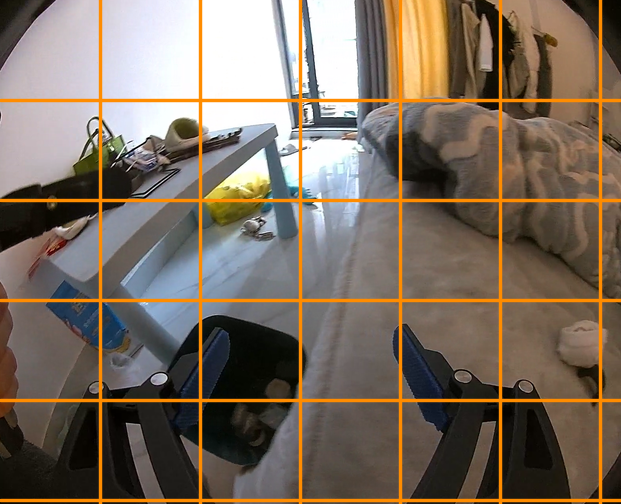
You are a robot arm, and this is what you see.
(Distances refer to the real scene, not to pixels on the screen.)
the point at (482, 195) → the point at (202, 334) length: 470 mm.
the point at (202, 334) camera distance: 391 mm.
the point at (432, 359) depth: 80 mm.
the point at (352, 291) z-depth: 226 mm.
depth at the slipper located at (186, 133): 586 mm.
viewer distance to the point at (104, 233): 342 mm.
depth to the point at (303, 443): 129 mm.
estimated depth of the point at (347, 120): 2048 mm.
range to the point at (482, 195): 213 mm.
